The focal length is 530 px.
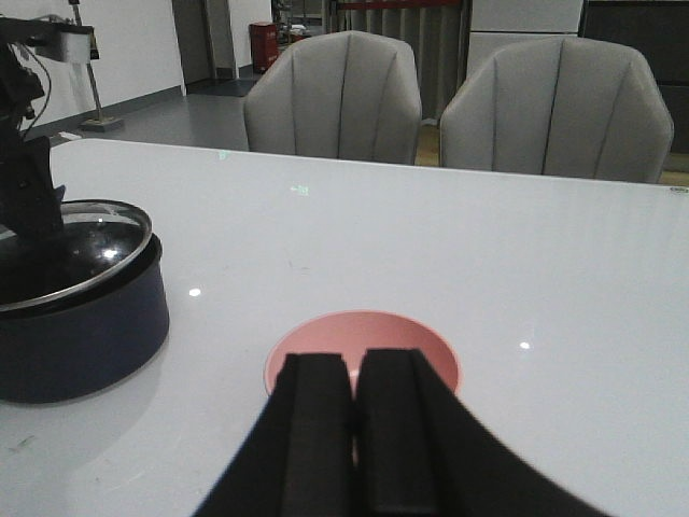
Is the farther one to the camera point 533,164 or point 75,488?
point 533,164

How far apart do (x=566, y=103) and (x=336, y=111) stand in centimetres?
58.2

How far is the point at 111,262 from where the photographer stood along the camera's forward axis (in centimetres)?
43.5

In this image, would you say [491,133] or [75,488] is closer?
[75,488]

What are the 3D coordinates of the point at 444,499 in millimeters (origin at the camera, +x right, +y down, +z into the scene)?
(14, 35, 75)

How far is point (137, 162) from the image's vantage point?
97.8cm

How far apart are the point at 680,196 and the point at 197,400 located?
0.729 m

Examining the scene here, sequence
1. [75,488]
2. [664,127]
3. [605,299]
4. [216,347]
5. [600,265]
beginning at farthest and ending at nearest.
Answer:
[664,127]
[600,265]
[605,299]
[216,347]
[75,488]

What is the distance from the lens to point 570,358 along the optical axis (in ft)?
1.517

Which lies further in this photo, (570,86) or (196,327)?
(570,86)

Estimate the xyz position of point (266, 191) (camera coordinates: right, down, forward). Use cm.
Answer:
(-11.9, -8.7, 83.9)

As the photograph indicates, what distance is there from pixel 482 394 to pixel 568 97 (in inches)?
40.02

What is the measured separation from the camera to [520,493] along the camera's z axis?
0.069m

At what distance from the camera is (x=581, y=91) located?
3.977 ft

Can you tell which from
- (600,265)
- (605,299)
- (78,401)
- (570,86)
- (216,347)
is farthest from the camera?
(570,86)

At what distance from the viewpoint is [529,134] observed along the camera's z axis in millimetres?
1274

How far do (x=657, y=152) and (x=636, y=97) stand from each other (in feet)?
0.426

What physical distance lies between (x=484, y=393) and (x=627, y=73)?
101.5 cm

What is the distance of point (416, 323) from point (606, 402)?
0.160 meters

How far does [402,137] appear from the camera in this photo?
130.8 centimetres

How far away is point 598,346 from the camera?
47.7 centimetres

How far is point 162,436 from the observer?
392mm

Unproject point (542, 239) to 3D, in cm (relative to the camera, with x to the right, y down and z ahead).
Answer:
(25.1, -0.8, 66.8)
